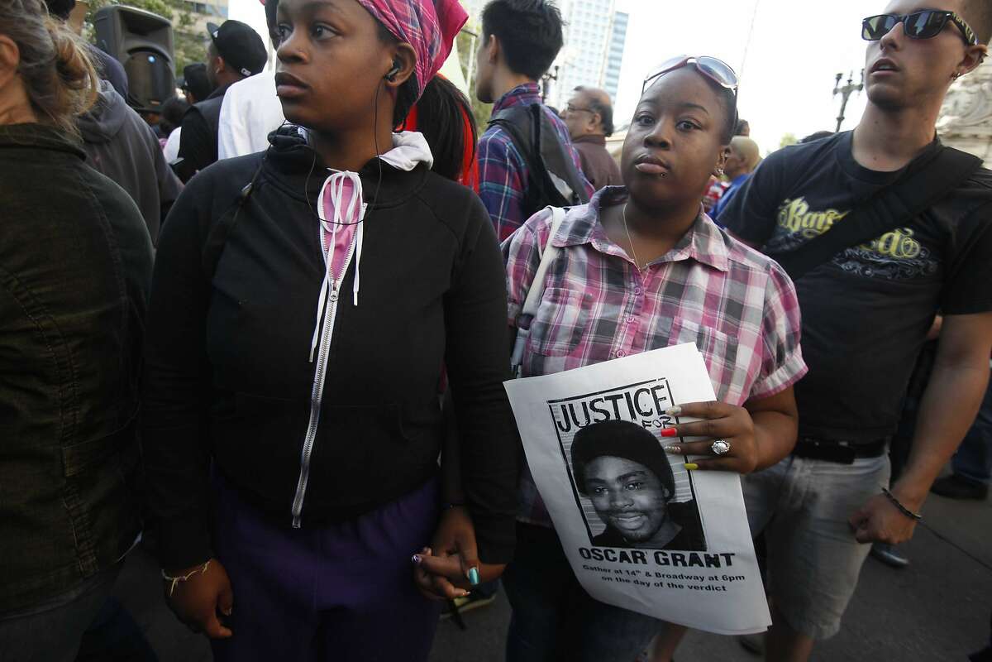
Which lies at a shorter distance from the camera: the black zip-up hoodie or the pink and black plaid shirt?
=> the black zip-up hoodie
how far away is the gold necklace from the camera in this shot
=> 1.008 m
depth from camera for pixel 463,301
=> 0.869 m
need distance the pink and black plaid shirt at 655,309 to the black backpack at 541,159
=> 0.743 m
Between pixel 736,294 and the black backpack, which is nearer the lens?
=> pixel 736,294
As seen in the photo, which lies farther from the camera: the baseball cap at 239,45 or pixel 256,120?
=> the baseball cap at 239,45
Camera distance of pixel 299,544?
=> 0.842 m
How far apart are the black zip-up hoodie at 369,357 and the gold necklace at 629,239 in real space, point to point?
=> 0.431 m
